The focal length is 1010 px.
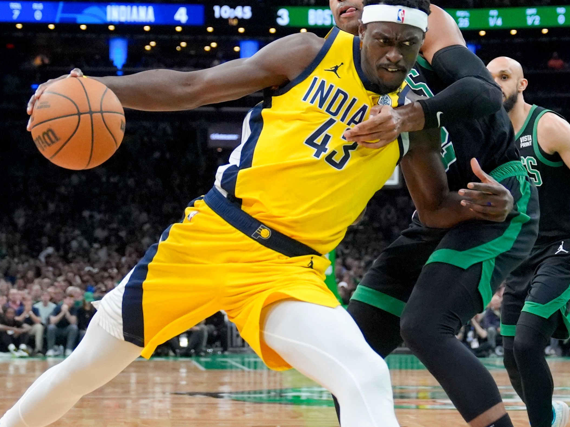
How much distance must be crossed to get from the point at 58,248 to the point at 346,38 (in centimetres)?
2610

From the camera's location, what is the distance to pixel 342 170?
3.06 metres

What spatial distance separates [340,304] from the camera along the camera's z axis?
2.96m

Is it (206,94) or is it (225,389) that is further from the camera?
(225,389)

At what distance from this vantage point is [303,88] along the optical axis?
10.2 feet

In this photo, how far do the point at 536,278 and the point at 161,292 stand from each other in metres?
2.19

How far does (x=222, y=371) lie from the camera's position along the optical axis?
1362 centimetres

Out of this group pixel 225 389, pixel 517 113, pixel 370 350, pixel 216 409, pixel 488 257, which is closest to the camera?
pixel 370 350

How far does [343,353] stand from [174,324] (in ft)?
1.99

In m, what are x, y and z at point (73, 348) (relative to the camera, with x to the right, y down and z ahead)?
(-3.85, 2.46, 18.47)

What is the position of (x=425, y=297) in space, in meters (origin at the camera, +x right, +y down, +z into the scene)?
(0.48, 0.29, 3.39)

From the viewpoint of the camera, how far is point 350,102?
10.1ft

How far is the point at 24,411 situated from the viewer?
334cm

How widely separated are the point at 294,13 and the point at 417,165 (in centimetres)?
3011

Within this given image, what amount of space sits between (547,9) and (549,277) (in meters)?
30.4

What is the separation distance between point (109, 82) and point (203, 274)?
0.65 meters

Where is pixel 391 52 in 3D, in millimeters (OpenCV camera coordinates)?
(315, -478, 2996)

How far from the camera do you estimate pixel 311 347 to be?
109 inches

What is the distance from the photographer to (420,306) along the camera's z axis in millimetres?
3368

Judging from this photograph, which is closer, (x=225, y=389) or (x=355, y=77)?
(x=355, y=77)

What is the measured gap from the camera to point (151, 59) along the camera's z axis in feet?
114

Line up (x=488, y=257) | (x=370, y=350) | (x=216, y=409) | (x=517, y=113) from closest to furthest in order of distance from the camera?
(x=370, y=350), (x=488, y=257), (x=517, y=113), (x=216, y=409)

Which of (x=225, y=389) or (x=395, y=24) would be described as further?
(x=225, y=389)
